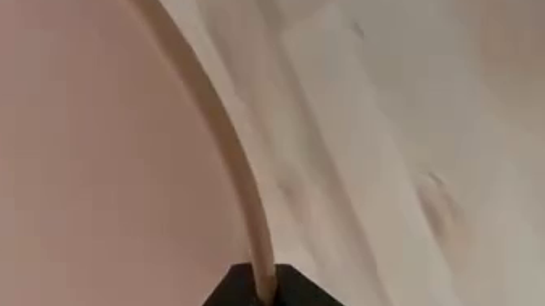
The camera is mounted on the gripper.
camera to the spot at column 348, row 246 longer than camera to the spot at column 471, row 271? Yes.
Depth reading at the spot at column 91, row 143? 11.4 cm.
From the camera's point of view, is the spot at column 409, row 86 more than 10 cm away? Yes.
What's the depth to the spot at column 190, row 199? 11.0 cm.
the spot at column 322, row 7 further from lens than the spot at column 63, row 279 Yes.
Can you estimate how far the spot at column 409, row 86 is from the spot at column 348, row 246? 10.7 cm.
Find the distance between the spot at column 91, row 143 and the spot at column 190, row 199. 2.6 cm.
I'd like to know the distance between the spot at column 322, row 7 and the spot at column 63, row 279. 18.2 cm.
